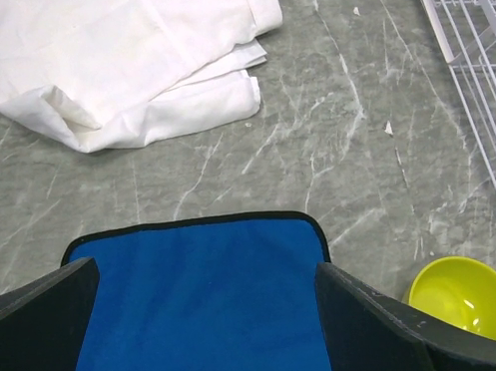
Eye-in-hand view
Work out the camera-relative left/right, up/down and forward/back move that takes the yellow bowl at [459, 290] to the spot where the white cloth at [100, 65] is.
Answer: Left: 39.4 cm, up: 25.9 cm, forward: 5.6 cm.
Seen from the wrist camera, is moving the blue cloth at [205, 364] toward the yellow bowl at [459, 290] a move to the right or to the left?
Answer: Right.
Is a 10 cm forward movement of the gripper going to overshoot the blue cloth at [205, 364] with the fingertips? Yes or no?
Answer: Yes.
